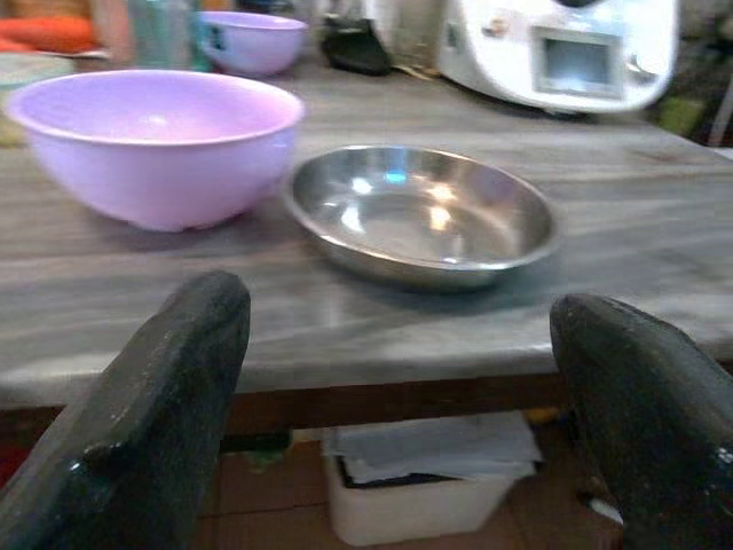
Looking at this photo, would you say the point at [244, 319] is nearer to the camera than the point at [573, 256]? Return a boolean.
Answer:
true
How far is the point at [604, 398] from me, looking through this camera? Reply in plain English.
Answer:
79 mm from the camera.
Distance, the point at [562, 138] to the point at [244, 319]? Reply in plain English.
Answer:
~482 mm
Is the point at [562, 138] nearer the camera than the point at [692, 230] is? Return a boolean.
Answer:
false
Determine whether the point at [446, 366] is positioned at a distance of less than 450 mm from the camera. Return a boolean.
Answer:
true
